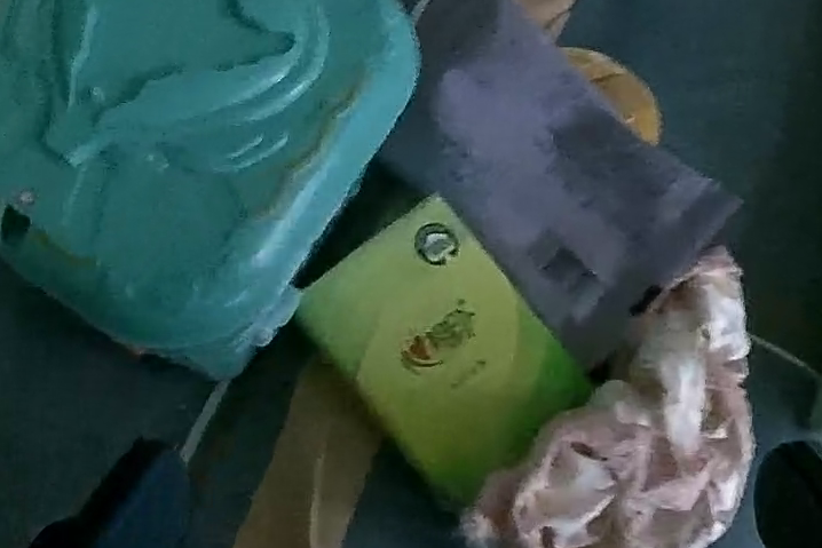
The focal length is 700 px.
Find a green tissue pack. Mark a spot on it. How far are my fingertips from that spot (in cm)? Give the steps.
Where the fingertips would meet: at (465, 435), depth ≈ 13.1 cm
Green tissue pack: at (421, 319), depth ≈ 16.4 cm
Forward = object depth − fingertip depth = 16.4 − 13.1 = 3.3 cm
Right of the fingertips ≈ -1.0 cm
Down from the fingertips ≈ -1.9 cm
Total distance = √(forward² + right² + down²) = √(3.3² + (-1.0)² + (-1.9)²) = 3.9 cm
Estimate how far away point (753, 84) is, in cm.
24.4
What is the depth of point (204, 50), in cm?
10.7
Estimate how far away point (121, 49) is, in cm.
10.4
